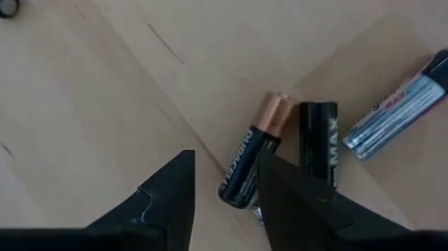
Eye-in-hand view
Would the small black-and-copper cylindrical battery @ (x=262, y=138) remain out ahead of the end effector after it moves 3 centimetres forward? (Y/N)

N.

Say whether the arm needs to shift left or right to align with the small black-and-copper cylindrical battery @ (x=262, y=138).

Right.

